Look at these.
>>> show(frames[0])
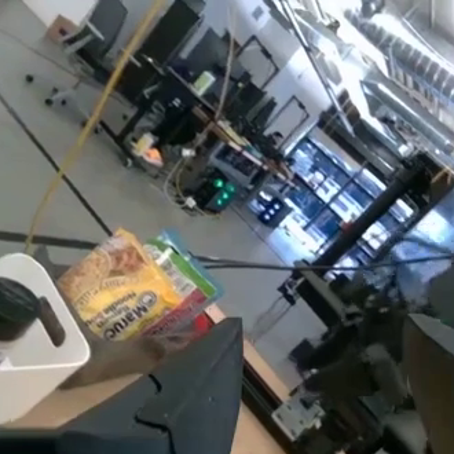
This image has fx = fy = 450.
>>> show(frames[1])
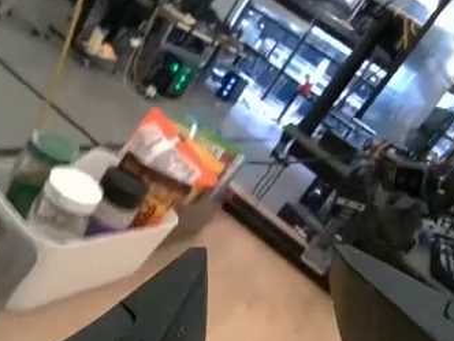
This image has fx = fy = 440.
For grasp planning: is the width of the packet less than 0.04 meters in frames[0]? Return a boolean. False
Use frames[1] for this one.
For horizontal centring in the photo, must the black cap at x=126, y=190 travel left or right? Right.
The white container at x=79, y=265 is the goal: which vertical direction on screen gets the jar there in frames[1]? Down.
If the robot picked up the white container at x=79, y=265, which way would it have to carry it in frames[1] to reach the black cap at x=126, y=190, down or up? Up.
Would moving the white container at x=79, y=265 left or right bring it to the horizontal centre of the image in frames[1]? Right.
